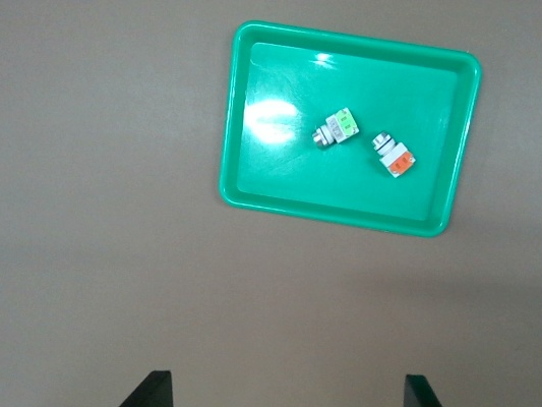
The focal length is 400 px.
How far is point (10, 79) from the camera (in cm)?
57.6
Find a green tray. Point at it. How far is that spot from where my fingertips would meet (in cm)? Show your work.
Where the fingertips would meet: pixel (288, 397), depth ~ 16.4 cm
Green tray: pixel (295, 75), depth ~ 55.6 cm
Ahead = object depth - fingertip depth = 55.6 - 16.4 = 39.2 cm
Right of the fingertips ~ -1.5 cm
Down from the fingertips ~ -30.7 cm
Total distance = sqrt(ahead**2 + right**2 + down**2) = sqrt(39.2**2 + (-1.5)**2 + (-30.7)**2) = 49.8 cm
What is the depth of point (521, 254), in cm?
59.7
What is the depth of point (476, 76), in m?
0.522
